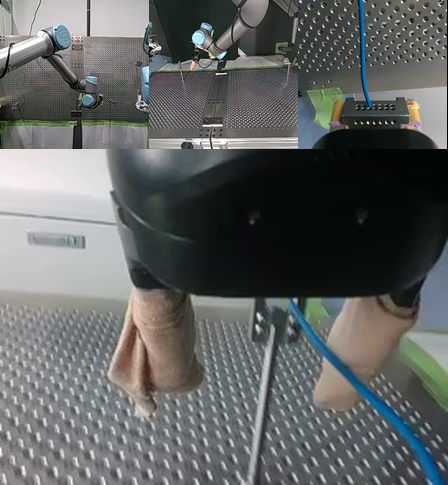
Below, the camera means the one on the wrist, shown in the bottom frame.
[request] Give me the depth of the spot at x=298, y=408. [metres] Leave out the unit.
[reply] 0.441
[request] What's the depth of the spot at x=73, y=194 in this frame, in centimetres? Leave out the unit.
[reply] 129.1
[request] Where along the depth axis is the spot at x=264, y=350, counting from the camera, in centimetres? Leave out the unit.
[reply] 56.6
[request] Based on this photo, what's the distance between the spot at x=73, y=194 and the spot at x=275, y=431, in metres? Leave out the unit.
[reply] 1.061
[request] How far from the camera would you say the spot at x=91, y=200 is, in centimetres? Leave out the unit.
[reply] 125.1
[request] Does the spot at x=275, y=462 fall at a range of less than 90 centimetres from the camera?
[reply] yes
